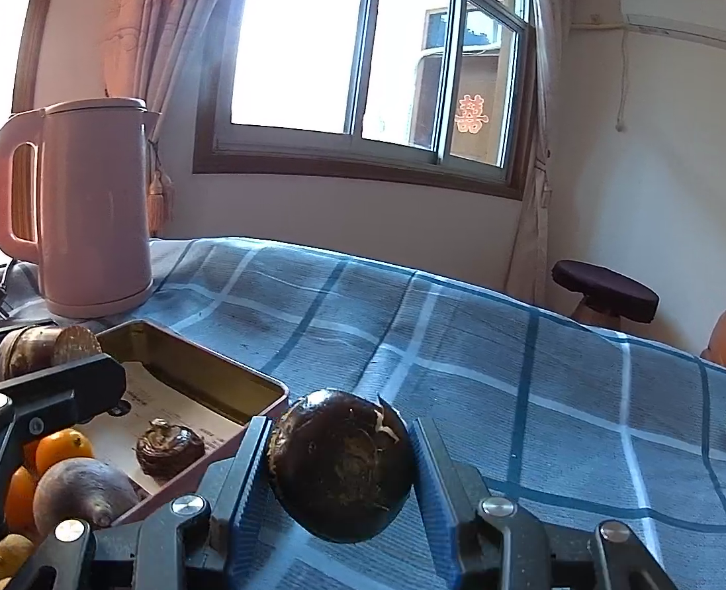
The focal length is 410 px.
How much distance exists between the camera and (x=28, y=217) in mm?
806

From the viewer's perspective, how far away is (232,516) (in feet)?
0.235

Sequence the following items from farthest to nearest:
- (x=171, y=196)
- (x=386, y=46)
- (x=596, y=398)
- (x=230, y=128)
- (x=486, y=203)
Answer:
(x=486, y=203) > (x=386, y=46) > (x=230, y=128) > (x=171, y=196) > (x=596, y=398)

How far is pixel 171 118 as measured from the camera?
965mm

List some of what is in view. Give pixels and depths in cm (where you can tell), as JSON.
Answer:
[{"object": "bright window", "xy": [368, 52]}, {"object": "blue checked cloth", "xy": [533, 396], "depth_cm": 31.5}, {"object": "round dark fruit", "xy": [341, 466], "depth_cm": 9.5}]

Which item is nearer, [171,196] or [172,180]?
[171,196]

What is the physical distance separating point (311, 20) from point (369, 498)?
1.552 m

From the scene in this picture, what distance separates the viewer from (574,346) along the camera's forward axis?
13.84 inches

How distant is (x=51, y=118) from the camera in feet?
0.957

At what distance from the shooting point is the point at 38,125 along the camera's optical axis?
0.294m

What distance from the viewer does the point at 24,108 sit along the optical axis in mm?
697

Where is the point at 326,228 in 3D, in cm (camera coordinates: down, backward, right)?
(-24.3, -145.8, -13.0)

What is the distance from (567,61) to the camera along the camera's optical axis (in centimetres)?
207.2

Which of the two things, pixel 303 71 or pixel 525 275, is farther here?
pixel 525 275

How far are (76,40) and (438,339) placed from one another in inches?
44.79

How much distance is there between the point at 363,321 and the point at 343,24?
141.1 cm

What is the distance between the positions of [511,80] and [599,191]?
837 mm

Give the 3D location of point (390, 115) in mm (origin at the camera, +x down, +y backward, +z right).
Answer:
(-762, -1608, 122)
